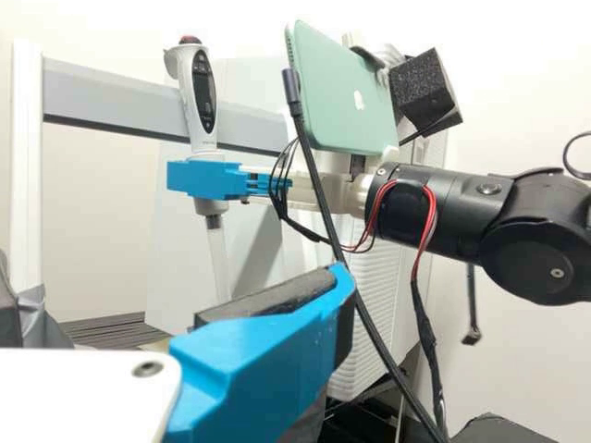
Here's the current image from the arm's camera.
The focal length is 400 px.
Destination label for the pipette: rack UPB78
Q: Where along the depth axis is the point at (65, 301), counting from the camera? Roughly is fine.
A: 32 inches.
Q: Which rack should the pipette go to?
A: Rack UPB78
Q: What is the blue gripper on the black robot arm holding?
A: It is holding an upright electronic pipette.
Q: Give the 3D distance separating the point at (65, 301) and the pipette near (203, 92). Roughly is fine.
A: 25 inches.
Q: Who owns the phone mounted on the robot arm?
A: Can't tell from the photo
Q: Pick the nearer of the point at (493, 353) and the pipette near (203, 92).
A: The pipette near (203, 92).
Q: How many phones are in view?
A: One
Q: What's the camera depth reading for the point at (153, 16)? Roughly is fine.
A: 33 inches.
